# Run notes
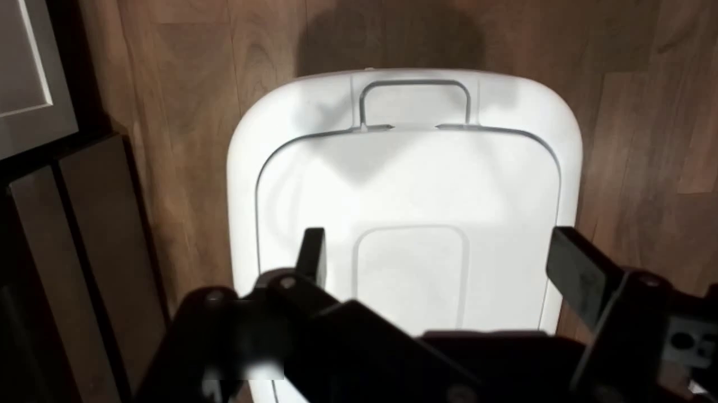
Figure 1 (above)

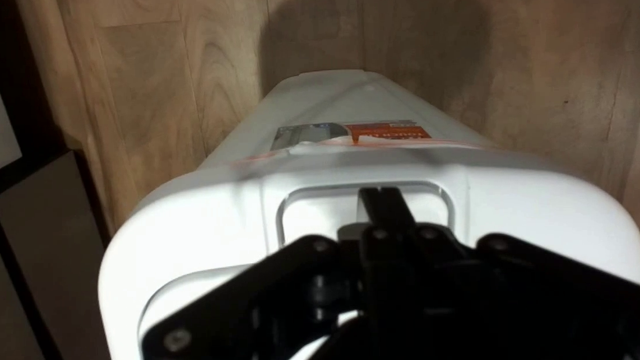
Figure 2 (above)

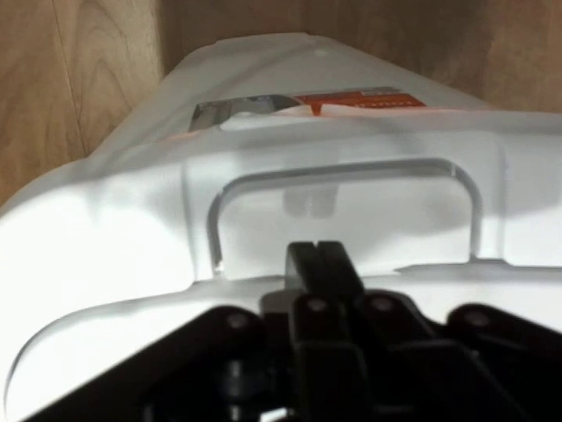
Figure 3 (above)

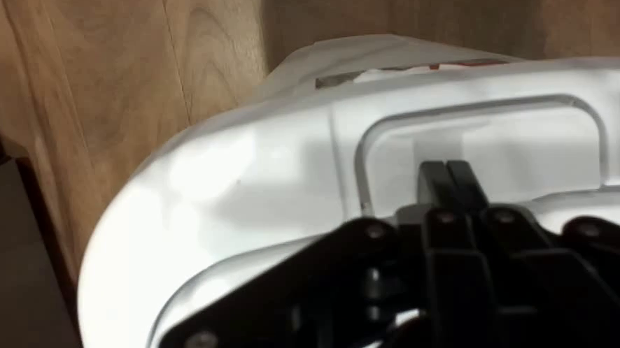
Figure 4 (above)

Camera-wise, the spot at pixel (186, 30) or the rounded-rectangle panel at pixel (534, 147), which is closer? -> the rounded-rectangle panel at pixel (534, 147)
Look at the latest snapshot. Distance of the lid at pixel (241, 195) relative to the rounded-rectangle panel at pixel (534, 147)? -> approximately 103 millimetres
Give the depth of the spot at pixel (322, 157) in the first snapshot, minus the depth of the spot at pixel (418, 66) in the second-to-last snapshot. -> -439 millimetres
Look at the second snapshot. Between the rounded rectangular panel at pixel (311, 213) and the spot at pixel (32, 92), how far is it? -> approximately 790 millimetres
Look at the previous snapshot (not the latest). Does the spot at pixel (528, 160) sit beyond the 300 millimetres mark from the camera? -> nope
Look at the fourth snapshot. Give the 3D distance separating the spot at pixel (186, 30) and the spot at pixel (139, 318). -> approximately 610 millimetres
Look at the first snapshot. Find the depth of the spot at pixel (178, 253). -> approximately 986 millimetres
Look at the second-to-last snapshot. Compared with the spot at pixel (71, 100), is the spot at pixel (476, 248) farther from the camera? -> nope
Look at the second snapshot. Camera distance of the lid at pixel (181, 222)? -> approximately 217 millimetres
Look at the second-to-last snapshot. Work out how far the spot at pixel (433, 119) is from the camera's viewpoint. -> approximately 210 millimetres
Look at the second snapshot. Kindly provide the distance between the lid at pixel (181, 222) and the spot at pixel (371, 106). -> approximately 249 millimetres
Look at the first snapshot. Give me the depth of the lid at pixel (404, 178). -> approximately 341 millimetres
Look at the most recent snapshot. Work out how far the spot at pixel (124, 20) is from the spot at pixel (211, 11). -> approximately 121 millimetres
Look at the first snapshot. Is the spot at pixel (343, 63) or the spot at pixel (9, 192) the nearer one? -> the spot at pixel (9, 192)
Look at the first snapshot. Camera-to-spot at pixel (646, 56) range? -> approximately 924 millimetres
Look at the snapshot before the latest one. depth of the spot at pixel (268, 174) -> approximately 191 millimetres
